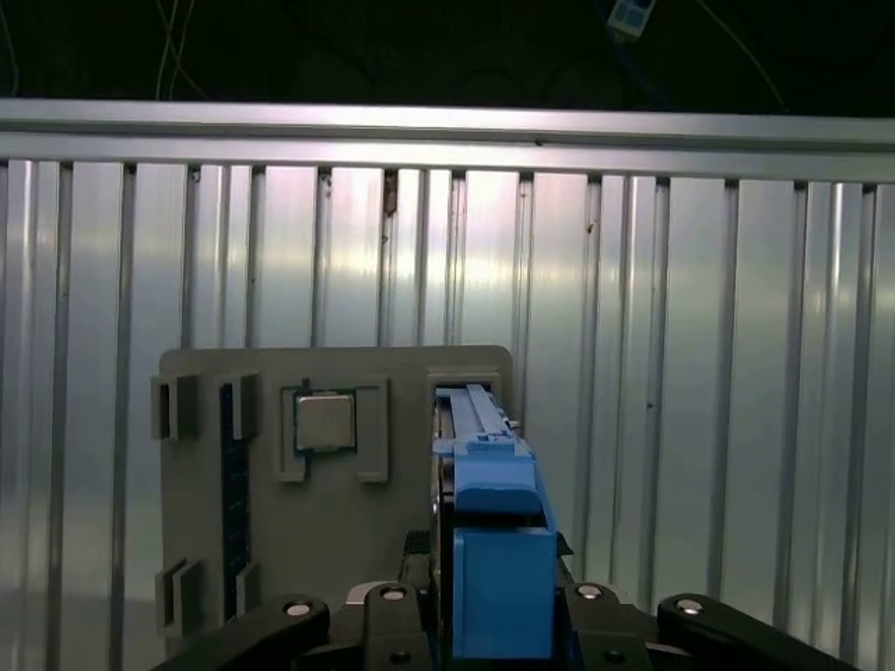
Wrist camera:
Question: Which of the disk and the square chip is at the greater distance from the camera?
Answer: square chip

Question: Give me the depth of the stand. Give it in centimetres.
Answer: 32.5

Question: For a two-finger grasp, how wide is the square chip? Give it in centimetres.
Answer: 3.3

